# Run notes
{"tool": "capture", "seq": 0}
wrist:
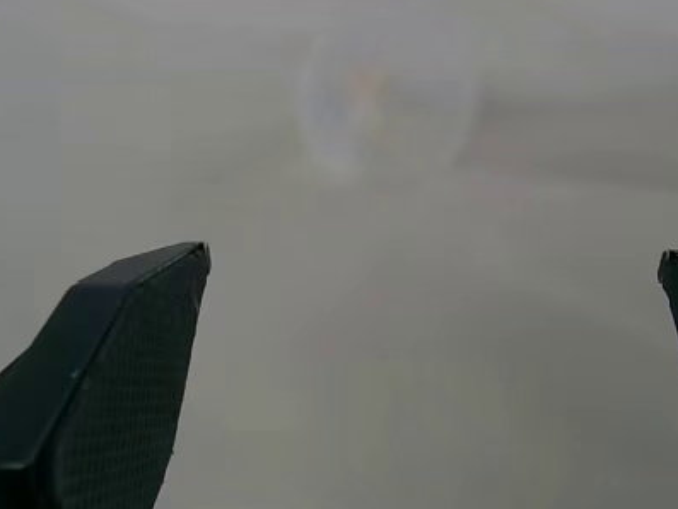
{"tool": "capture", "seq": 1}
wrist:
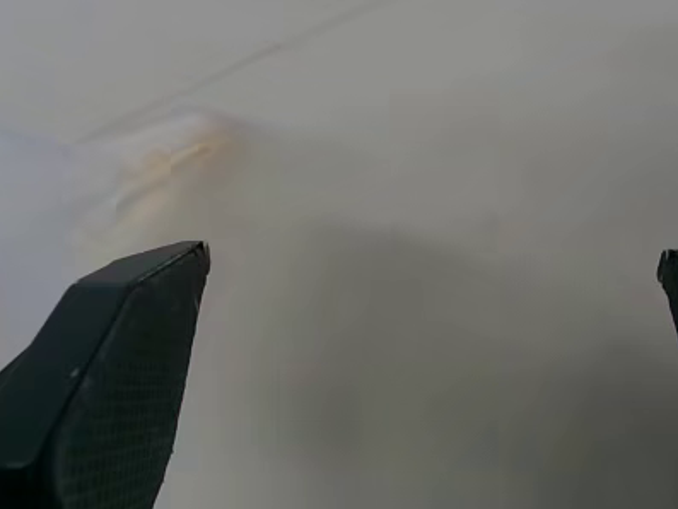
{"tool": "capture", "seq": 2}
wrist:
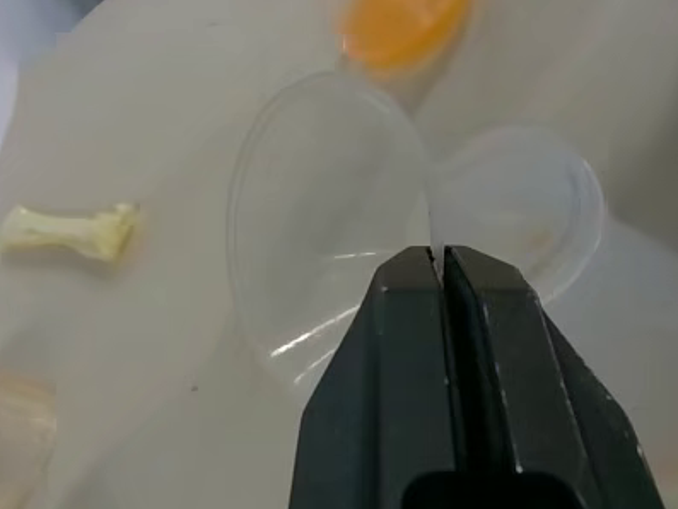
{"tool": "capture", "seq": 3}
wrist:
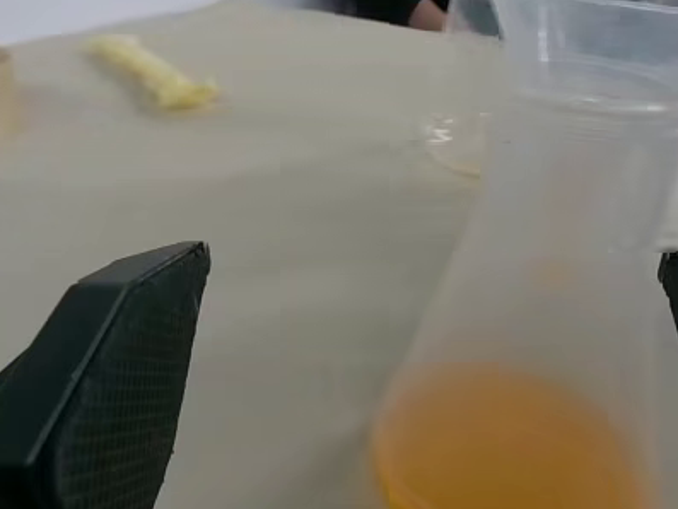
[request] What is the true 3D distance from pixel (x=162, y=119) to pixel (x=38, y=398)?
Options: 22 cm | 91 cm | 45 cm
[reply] 45 cm
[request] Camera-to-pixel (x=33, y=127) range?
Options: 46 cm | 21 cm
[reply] 46 cm
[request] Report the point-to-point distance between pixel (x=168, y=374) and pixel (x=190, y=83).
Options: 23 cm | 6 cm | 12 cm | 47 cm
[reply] 47 cm
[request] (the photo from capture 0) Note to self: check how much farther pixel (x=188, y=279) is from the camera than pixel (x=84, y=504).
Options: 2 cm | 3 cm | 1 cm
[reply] 3 cm
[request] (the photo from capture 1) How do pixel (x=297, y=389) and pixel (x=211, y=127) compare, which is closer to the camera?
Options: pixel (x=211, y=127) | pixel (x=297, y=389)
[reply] pixel (x=297, y=389)
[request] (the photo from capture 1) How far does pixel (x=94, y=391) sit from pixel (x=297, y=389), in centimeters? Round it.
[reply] 4 cm.
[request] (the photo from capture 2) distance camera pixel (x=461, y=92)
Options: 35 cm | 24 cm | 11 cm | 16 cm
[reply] 35 cm
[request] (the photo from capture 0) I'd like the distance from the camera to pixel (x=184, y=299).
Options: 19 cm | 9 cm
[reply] 9 cm
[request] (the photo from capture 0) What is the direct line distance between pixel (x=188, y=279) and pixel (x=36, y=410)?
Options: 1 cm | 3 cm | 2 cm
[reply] 3 cm
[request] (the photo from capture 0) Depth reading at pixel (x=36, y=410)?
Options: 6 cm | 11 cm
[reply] 6 cm
